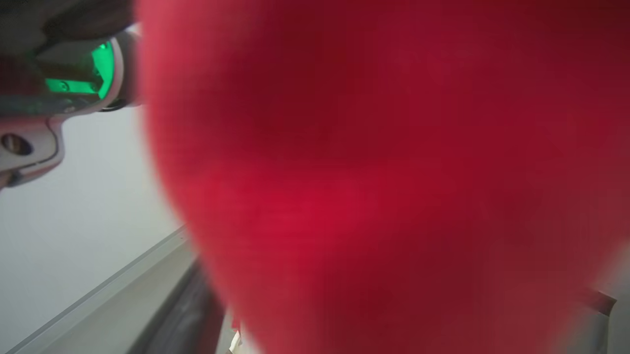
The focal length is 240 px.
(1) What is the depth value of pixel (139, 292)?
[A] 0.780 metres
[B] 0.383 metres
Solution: A
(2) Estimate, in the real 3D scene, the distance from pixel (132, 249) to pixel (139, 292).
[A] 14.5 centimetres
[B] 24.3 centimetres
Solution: A
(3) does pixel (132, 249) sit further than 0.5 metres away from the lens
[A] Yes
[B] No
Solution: A
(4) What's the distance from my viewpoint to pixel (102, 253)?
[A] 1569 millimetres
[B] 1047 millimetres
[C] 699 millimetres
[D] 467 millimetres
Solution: C
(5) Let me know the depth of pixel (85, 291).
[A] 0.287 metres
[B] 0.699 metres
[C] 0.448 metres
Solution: B
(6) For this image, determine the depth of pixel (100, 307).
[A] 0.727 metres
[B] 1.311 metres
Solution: A
